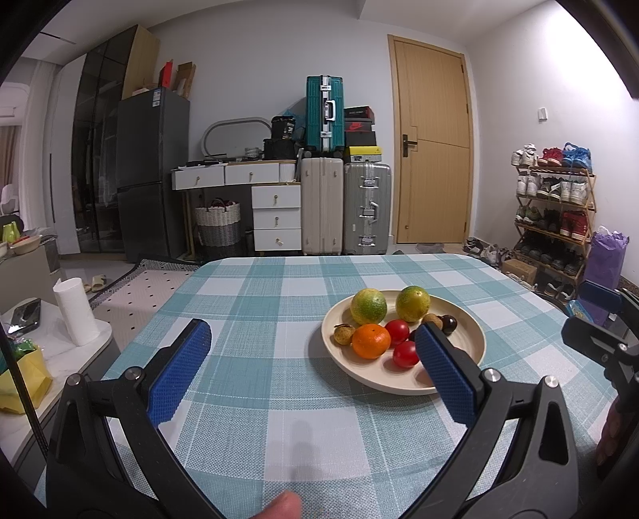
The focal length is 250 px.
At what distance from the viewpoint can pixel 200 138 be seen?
2.140 metres

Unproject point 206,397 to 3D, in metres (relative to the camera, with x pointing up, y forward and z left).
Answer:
(-0.158, 0.212, 0.115)

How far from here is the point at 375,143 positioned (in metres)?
1.939

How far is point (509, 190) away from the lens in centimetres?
186.6

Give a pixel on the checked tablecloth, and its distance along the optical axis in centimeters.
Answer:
(256, 304), 41.8 centimeters

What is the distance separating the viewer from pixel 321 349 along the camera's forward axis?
305 mm

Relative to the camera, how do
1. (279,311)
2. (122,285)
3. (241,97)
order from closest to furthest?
(279,311)
(122,285)
(241,97)

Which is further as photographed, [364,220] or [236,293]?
[364,220]

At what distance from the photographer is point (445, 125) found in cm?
221.8

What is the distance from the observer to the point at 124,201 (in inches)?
73.65

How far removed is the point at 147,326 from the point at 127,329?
3.578 ft

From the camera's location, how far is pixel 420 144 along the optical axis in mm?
2291

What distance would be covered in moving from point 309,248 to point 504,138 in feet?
7.771

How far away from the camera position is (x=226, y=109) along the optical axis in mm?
2070

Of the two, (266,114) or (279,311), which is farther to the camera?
(266,114)

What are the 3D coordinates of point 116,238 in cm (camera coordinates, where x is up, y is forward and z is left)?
(14.8, 215.5, 227.3)

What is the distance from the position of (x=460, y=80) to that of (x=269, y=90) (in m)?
2.260

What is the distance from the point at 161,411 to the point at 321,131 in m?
2.051
